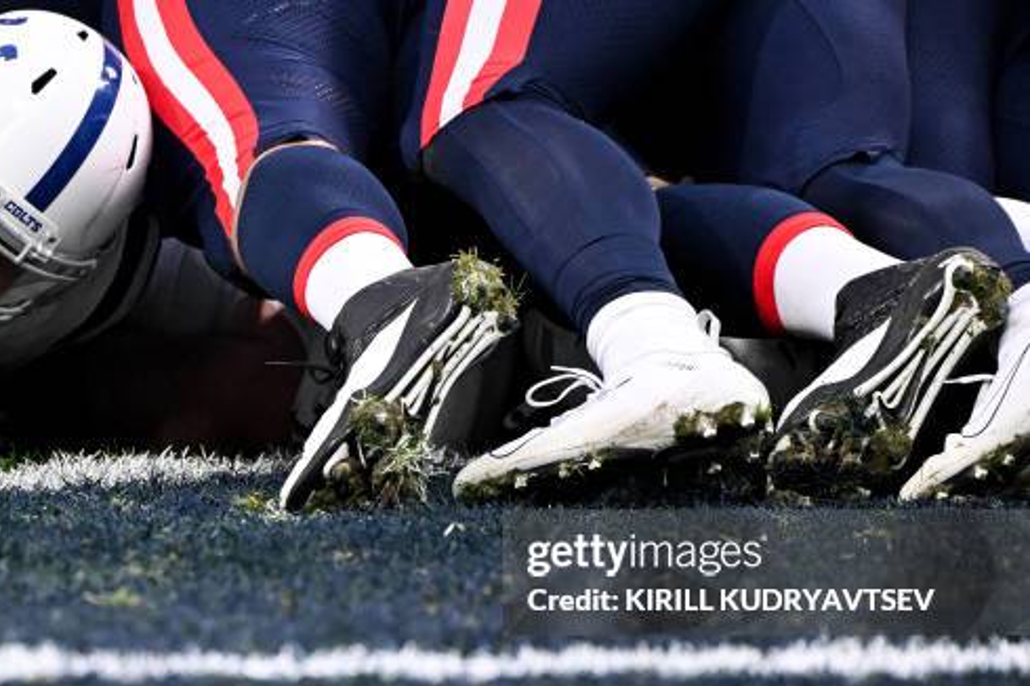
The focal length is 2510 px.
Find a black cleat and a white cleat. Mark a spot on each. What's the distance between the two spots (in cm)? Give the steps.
Black cleat: pixel (398, 381), depth ≈ 224.5 cm
White cleat: pixel (627, 419), depth ≈ 220.1 cm
Difference in the image plane ≈ 20.4 cm
Depth difference = 224.5 - 220.1 = 4.4 cm
Total distance = sqrt(difference in the image plane^2 + depth difference^2) = sqrt(20.4^2 + 4.4^2) = 20.9 cm
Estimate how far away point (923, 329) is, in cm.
231.4
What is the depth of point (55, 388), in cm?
302.8
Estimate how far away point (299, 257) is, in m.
2.442
